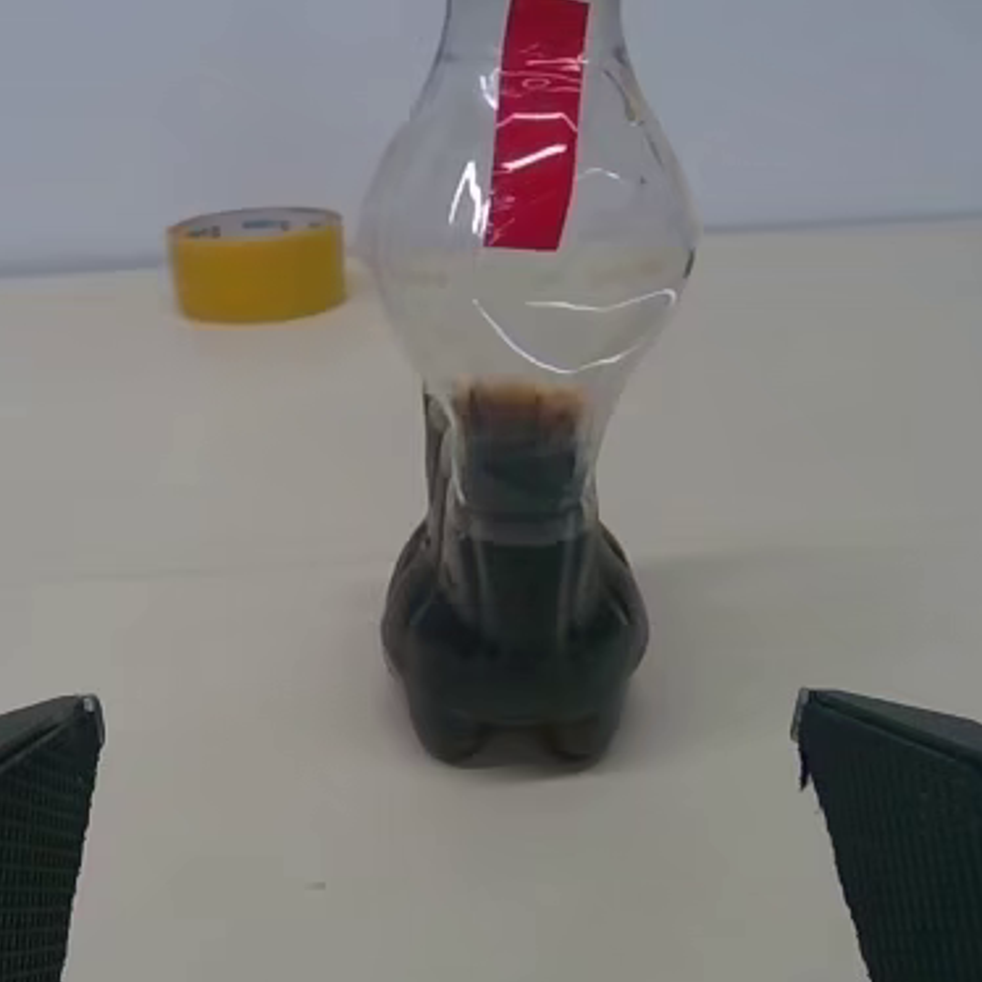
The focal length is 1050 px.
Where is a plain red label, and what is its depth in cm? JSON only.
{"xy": [536, 122], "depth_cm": 15.2}
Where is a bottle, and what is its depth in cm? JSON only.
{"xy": [529, 389], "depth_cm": 17.0}
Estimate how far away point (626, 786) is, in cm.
20.8
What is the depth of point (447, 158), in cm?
15.8
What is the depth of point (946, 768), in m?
0.078
